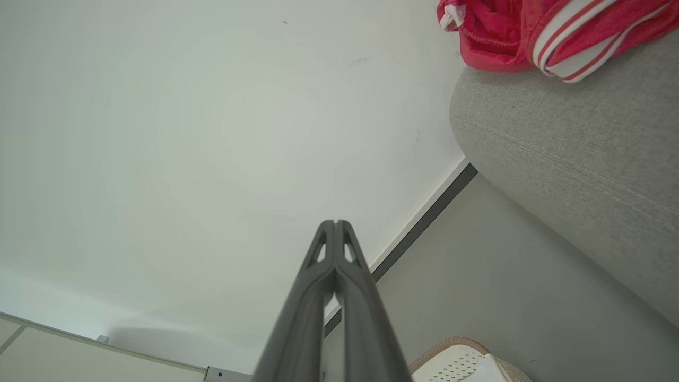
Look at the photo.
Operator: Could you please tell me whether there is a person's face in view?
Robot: No, there isn't.
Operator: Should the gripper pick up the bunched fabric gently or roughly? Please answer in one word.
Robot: Gently
Operator: Give me the direct distance from the basket at (451, 347) to the clothing at (530, 32).
Robot: They're about 17.1 inches apart.
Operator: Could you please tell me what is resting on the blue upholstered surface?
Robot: The upholstery is grey; red fabric rests on it.
Operator: Along the viewing direction, how far away is the basket at (451, 347)?
Robot: That's 16.7 inches.
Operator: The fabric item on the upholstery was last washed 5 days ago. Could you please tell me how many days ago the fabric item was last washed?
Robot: 5 days ago.
